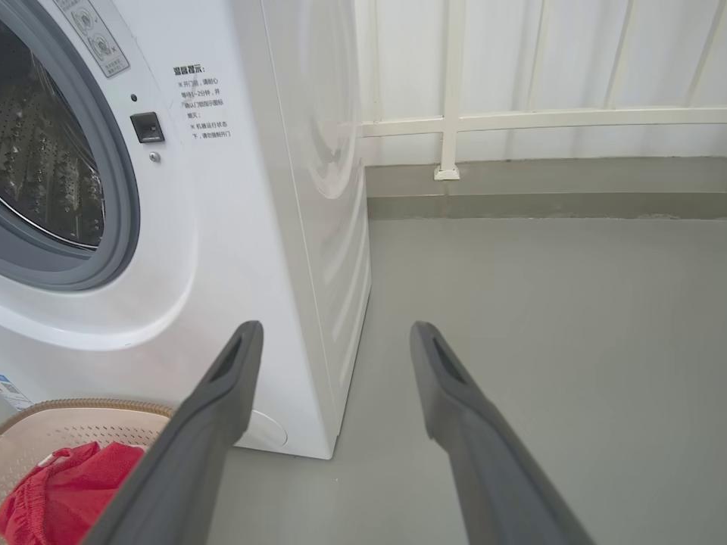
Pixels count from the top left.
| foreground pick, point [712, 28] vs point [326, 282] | Point [326, 282] |
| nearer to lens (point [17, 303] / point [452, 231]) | Point [17, 303] |
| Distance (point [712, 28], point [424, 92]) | 62.3 cm |
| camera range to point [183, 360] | 39.5 cm |
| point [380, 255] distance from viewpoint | 91.3 cm |
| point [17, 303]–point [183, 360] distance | 23.5 cm |
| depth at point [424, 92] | 95.8 cm |
